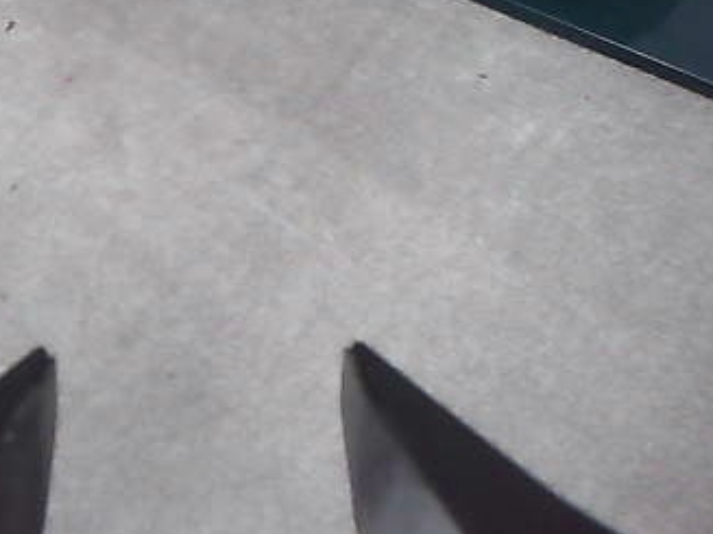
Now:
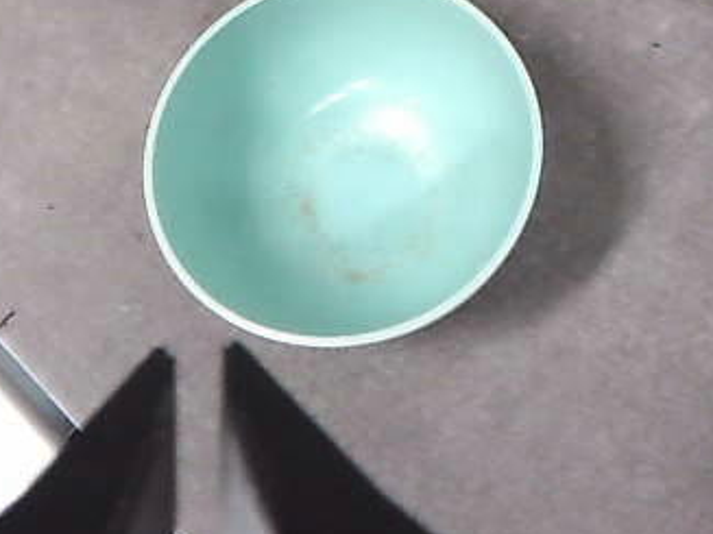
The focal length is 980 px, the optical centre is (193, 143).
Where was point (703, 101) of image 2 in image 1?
[528, 124]
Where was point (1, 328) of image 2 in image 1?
out of view
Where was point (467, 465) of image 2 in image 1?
[324, 499]
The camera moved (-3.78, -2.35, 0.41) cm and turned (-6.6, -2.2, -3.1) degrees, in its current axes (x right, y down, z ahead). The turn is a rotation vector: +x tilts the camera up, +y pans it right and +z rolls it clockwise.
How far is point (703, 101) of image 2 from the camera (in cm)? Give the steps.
Match in image 1: (528, 124)
Lens distortion: small
Without the rotation = (528, 124) rotated by (6.6, 2.2, 3.1) degrees = (577, 29)
Disparity in x = 577 - 703 = -126 px
Pixels from centre = 577 - 193 = 384 px
Depth = (focal length * move right - pixels from centre * move ahead) / disparity = (980 * (-3.78) - 384 * 0.41) / (-126) = (-3704.4 - 157.44) / (-126) = -3861.84 / (-126) = 30.6 cm
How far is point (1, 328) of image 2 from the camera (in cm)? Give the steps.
Match in image 1: out of view, so can't triangulate
Estimated depth ≈ 37.2 cm
